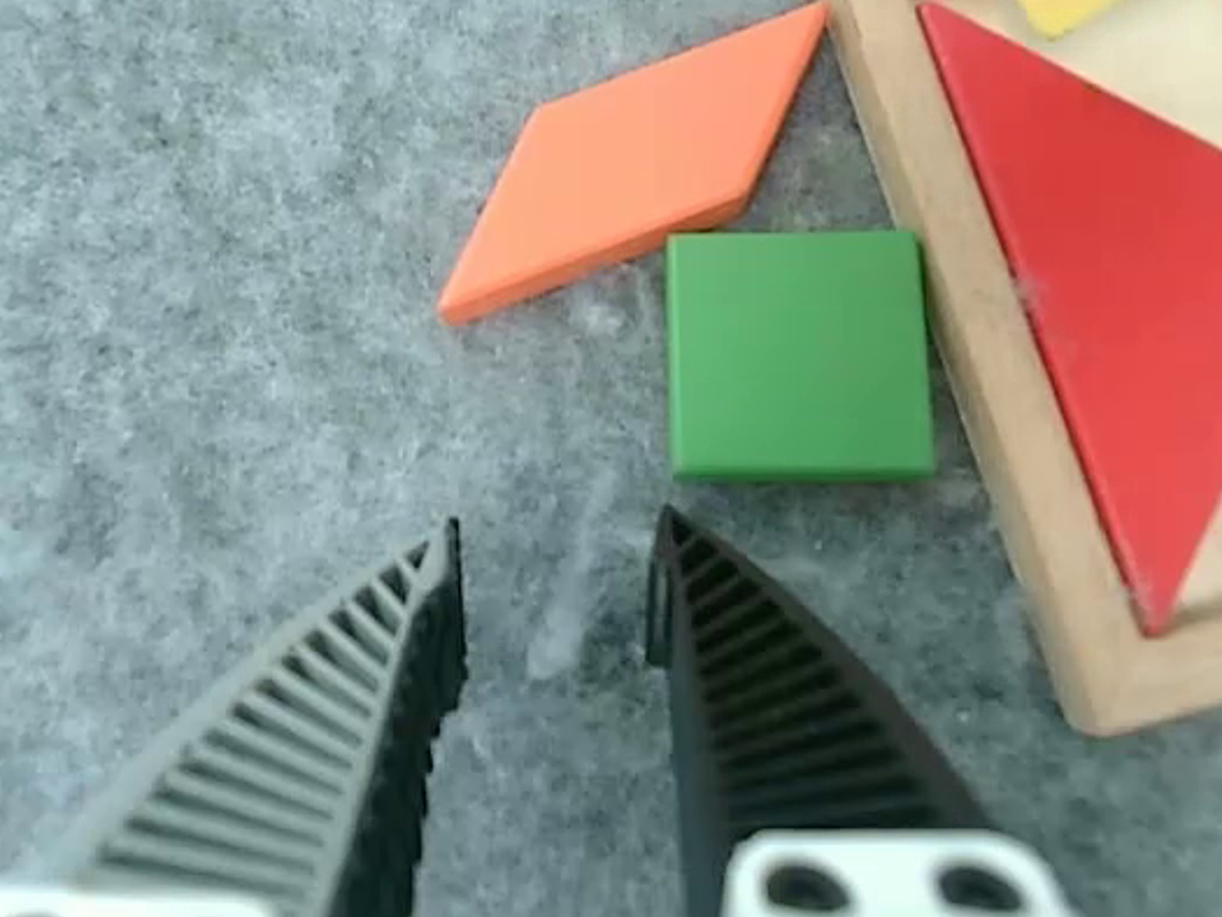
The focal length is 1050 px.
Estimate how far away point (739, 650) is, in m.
0.105
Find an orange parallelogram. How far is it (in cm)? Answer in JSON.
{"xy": [638, 161], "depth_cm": 15.6}
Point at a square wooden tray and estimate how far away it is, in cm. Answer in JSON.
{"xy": [981, 327], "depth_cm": 14.7}
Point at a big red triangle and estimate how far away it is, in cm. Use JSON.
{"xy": [1139, 280], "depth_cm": 14.8}
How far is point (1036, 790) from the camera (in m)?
0.143
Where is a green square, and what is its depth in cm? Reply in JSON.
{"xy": [801, 354], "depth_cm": 14.5}
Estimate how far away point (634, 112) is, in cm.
15.8
